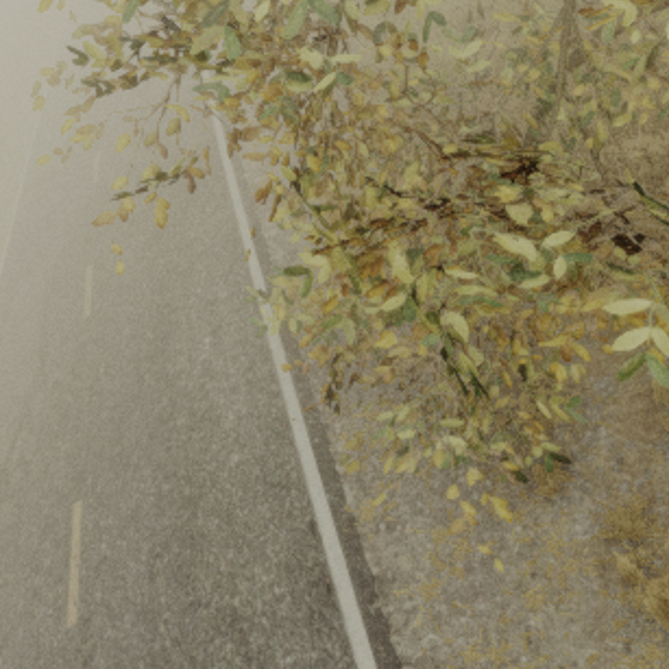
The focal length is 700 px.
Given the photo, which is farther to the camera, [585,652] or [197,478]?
[197,478]

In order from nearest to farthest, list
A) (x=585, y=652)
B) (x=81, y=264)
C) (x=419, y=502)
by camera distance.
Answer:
(x=585, y=652) < (x=419, y=502) < (x=81, y=264)

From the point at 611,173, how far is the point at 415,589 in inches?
191

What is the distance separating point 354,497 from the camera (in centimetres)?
786

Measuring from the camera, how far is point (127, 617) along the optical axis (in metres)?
8.27

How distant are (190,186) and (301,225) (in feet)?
7.13

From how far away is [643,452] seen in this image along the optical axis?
6.68 metres

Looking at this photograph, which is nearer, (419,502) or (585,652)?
(585,652)

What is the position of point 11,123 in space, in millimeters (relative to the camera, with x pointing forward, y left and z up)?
(26047, 13279, 8703)

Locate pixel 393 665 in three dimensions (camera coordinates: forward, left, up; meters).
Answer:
(6.71, -0.42, -2.84)

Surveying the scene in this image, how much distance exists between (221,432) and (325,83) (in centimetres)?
692

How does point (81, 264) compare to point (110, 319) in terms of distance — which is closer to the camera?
point (110, 319)

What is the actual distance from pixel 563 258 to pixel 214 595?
597 centimetres

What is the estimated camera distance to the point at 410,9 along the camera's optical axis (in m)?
12.7

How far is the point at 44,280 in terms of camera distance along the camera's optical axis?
48.7ft

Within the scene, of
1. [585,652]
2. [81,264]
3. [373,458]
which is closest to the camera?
[585,652]

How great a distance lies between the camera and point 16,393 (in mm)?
12743

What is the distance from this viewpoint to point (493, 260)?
3579mm

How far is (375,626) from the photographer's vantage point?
273 inches

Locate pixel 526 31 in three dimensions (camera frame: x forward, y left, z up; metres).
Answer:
(6.30, -1.64, 2.70)

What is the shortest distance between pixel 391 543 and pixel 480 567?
0.91 m

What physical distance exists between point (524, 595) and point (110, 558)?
5063 mm

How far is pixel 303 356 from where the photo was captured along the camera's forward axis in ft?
30.9
